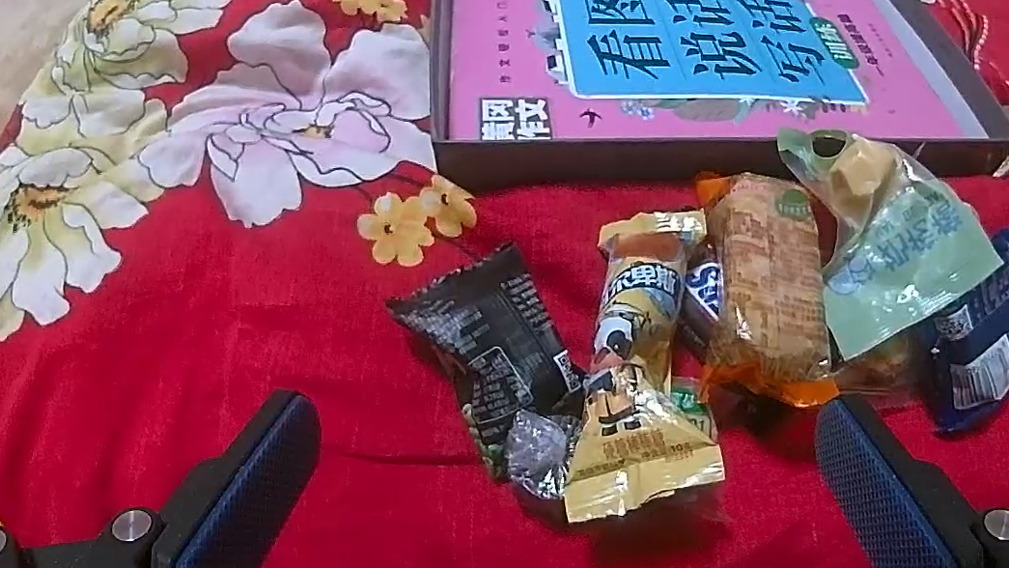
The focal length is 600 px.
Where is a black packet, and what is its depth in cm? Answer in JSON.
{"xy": [489, 337], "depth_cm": 17.9}
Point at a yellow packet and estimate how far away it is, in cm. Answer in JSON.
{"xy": [633, 385], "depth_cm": 14.4}
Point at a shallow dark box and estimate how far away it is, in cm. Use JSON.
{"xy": [682, 154], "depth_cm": 22.7}
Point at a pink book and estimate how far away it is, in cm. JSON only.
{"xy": [682, 38], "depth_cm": 31.2}
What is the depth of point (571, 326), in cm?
20.9
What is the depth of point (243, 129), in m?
0.243
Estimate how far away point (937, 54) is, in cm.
31.8
